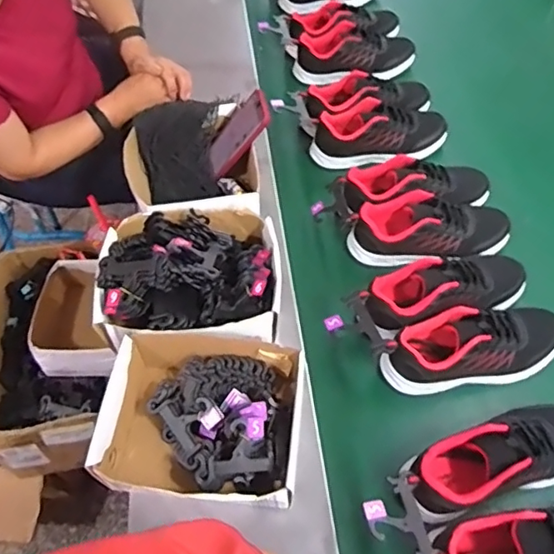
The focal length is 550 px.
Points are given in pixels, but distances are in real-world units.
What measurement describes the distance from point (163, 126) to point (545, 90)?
3.478ft

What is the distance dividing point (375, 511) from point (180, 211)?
490 millimetres

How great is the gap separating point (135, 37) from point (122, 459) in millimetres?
833

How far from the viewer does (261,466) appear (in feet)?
2.053

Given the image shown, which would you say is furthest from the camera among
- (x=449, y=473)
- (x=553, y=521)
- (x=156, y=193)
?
(x=156, y=193)

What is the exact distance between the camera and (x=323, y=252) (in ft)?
2.938

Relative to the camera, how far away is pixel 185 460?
2.166 ft

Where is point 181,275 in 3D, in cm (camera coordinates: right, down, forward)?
(-12.3, -0.2, 70.6)

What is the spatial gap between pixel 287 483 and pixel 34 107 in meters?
0.781

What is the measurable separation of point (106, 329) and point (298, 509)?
336 mm

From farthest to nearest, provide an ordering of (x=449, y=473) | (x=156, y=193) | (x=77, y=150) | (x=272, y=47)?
(x=272, y=47)
(x=77, y=150)
(x=156, y=193)
(x=449, y=473)

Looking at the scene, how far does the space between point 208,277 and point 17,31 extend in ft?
1.828

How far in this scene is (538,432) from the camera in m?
0.655

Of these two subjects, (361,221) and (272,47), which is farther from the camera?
(272,47)

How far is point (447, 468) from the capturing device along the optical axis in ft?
2.202

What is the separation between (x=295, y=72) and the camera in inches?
45.69

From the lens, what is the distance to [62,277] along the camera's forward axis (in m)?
1.136

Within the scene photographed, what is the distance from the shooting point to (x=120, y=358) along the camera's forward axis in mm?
684

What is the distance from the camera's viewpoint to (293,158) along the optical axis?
1.047 metres

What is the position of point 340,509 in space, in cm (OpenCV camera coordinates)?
(7.8, 28.8, 67.4)

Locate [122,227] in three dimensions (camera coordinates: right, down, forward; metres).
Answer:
(-0.227, -0.073, 0.809)

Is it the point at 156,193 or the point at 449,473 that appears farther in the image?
the point at 156,193

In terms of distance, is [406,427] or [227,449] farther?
[406,427]
